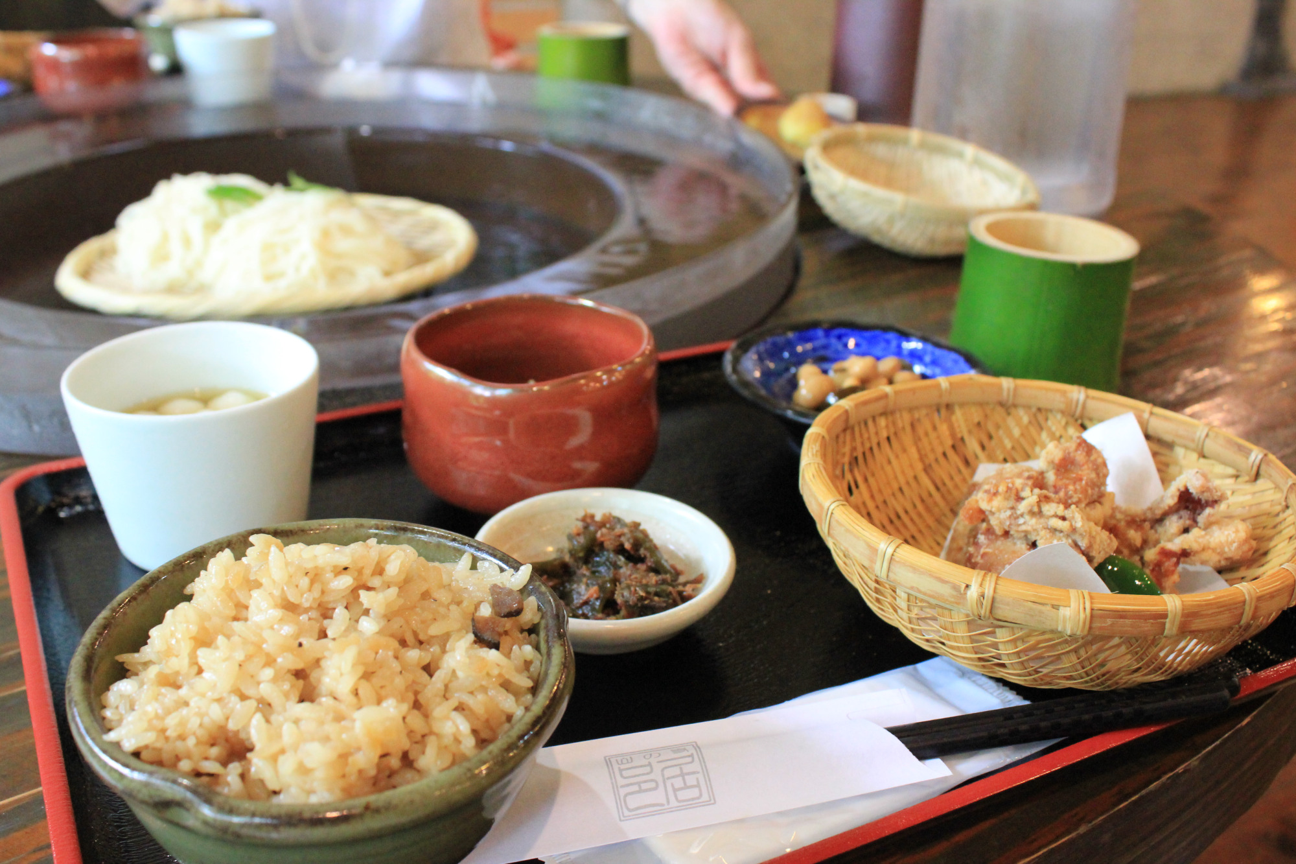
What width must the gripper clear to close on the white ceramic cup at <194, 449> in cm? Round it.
About 8 cm
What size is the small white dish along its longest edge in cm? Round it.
About 9 cm
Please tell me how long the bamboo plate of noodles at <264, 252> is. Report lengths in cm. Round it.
About 22 cm
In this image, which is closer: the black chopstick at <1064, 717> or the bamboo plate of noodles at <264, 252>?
The black chopstick
